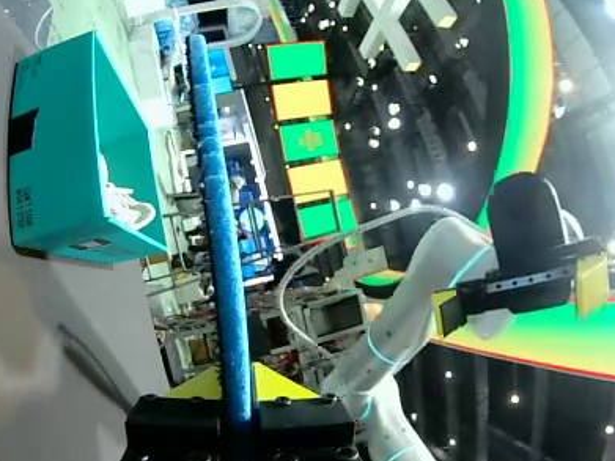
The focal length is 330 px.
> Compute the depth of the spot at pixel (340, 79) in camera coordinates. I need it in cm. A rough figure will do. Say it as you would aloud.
Seven hundred twenty-eight centimetres
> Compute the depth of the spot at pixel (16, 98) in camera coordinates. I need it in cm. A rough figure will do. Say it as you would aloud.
Thirty centimetres
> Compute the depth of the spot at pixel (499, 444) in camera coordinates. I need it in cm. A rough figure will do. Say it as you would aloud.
Four hundred thirty centimetres
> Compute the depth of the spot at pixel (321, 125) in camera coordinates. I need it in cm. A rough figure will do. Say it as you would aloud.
Seven hundred forty-one centimetres
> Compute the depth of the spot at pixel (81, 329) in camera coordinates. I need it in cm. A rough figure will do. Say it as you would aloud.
Forty-two centimetres
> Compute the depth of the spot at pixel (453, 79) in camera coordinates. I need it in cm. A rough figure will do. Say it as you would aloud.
Four hundred sixty-three centimetres
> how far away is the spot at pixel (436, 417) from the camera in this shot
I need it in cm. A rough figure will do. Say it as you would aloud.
Five hundred ninety-two centimetres
